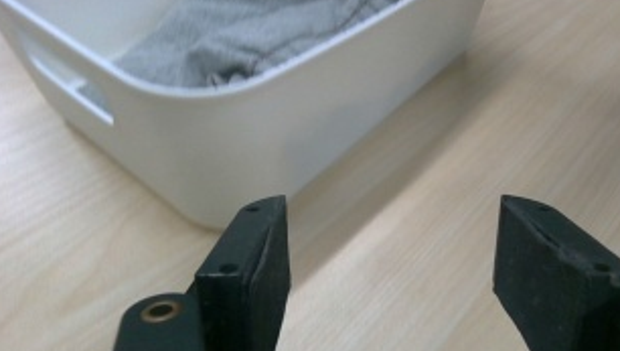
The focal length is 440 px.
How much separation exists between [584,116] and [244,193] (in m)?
0.247

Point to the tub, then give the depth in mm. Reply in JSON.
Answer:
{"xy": [264, 126], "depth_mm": 185}

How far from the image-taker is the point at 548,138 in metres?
0.279

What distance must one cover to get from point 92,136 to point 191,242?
8.8 centimetres

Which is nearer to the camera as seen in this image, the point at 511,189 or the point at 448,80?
the point at 511,189

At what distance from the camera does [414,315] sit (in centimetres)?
19.9

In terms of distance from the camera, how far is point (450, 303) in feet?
0.666

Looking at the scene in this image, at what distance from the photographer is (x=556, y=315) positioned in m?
0.073

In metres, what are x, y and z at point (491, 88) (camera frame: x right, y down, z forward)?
(0.133, -0.064, 0.313)

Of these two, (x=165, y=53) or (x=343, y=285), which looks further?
(x=165, y=53)

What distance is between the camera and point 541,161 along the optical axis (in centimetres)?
26.6

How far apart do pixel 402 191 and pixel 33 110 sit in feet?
0.736

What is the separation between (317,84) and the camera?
7.68 inches

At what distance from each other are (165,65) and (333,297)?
185 millimetres

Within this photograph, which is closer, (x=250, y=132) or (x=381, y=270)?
(x=250, y=132)

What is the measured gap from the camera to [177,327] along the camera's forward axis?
65mm

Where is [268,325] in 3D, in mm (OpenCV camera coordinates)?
(-7, 28, 81)

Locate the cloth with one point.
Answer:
[254,15]

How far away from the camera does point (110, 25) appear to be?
313 mm
